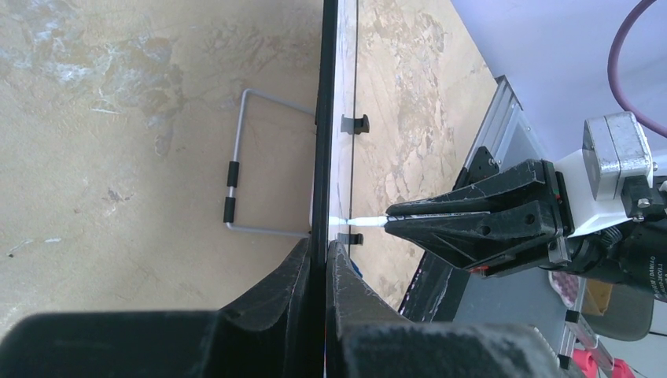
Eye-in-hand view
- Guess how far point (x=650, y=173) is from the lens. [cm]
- 18 centimetres
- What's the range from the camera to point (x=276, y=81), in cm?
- 39 centimetres
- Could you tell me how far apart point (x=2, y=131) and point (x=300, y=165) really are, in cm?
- 26 centimetres
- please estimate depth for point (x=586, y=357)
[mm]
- 845 millimetres
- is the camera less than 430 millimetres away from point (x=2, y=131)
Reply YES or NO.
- YES
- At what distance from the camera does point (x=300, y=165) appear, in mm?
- 406 millimetres
